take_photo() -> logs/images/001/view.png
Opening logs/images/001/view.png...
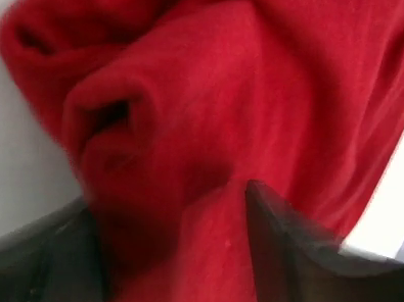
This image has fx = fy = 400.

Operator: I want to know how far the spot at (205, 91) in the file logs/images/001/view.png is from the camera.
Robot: Approximately 117 mm.
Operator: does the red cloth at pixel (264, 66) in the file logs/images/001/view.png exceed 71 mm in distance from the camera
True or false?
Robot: true
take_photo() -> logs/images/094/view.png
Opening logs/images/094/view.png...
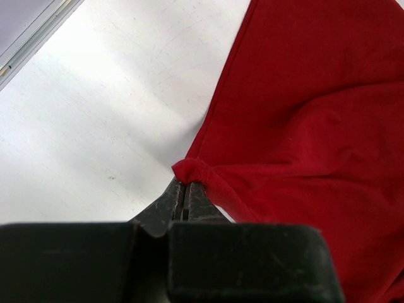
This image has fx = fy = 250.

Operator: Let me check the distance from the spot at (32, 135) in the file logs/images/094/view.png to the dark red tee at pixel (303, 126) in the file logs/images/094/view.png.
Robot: The distance is about 320 mm.
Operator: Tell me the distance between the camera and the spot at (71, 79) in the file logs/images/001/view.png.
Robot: 101 mm.
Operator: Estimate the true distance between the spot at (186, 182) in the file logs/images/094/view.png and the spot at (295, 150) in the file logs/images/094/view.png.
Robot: It's about 210 mm.
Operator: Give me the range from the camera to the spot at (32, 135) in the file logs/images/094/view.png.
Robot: The spot at (32, 135) in the file logs/images/094/view.png sits about 282 mm away.
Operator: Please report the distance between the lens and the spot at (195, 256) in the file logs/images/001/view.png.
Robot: Estimated at 141 mm.
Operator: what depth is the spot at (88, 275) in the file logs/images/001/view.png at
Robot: 92 mm from the camera.
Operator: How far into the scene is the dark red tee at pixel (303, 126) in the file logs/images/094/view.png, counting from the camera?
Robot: Its depth is about 301 mm.
